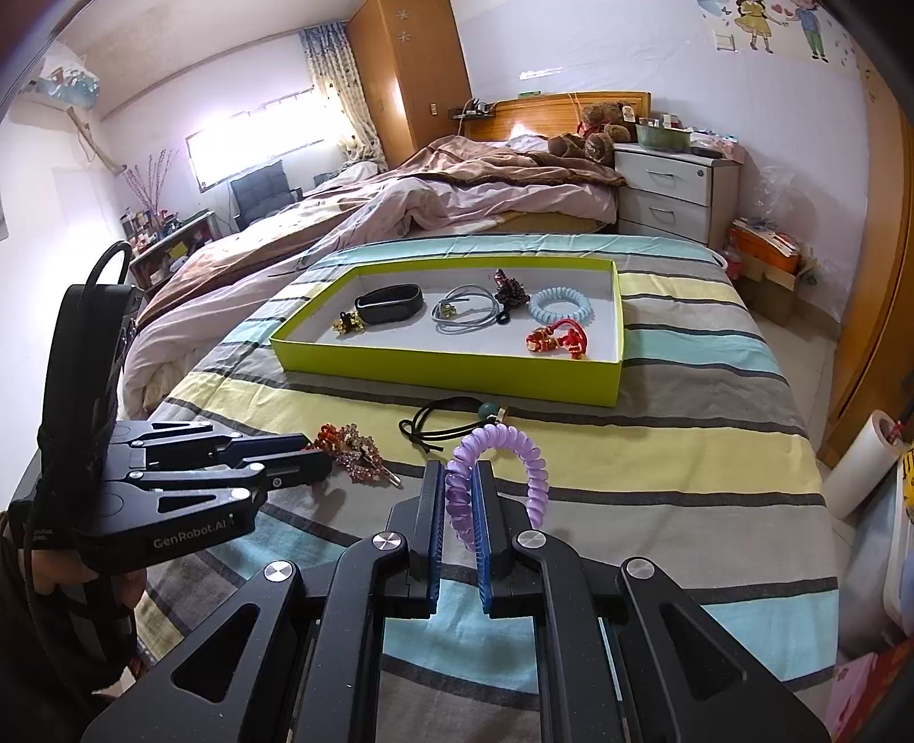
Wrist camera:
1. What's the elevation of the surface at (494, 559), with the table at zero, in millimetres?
76
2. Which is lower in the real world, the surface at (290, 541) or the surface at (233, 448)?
surface at (290, 541)
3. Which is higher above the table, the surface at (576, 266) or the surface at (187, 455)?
surface at (187, 455)
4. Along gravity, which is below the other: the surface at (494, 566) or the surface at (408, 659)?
surface at (408, 659)
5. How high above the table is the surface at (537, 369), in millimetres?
25
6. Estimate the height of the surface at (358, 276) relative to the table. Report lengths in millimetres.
17
